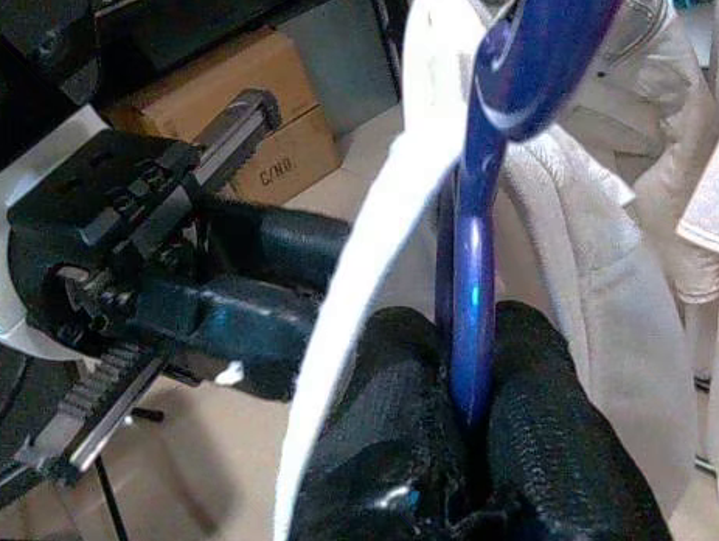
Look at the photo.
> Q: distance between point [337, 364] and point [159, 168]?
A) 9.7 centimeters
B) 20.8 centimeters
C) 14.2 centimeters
A
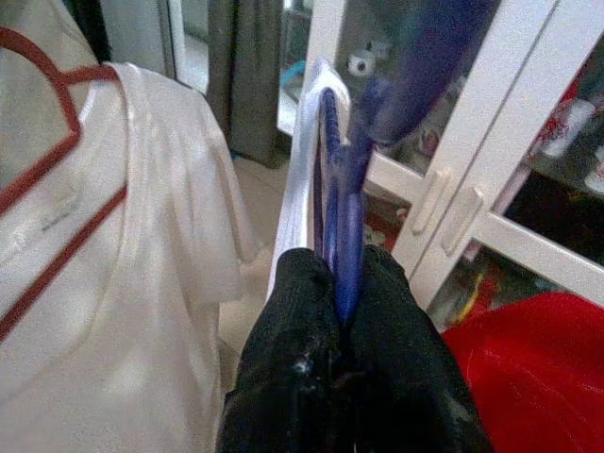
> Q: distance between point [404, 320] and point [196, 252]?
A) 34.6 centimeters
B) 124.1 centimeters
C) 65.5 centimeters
A
